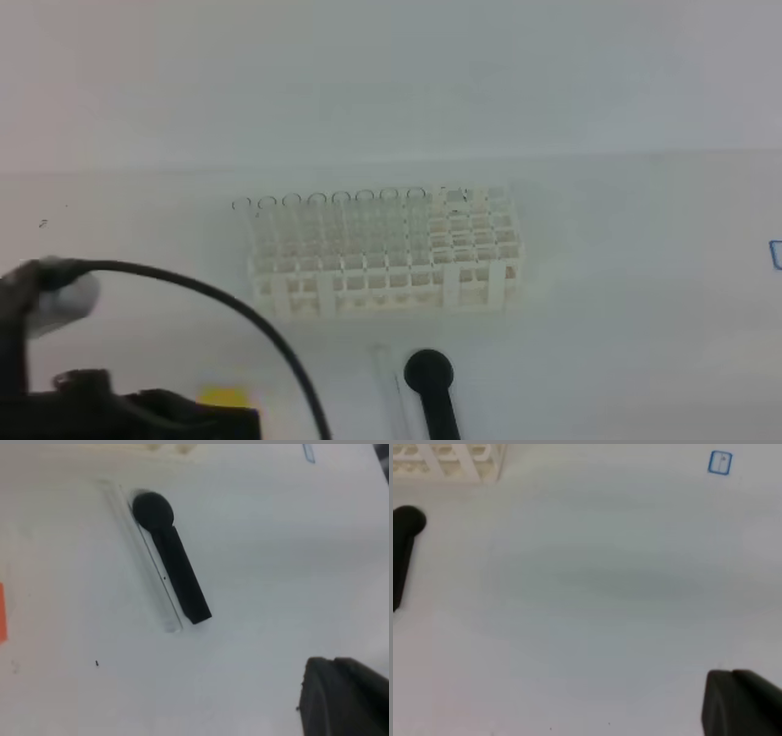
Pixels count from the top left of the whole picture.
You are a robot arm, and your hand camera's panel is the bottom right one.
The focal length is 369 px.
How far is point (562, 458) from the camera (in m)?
0.53
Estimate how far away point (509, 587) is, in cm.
44.5
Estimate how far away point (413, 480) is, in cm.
51.1
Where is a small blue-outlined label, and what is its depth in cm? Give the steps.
Pixel: (720, 462)
Opposite edges: (709, 460), (730, 464)
Size in the image = sqrt((730 - 709)^2 + (464 - 460)^2) = 21 px
True size: about 2.9 cm
Depth = focal length * true size / size in the image = 369 * 2.9 / 21 = 51.0 cm
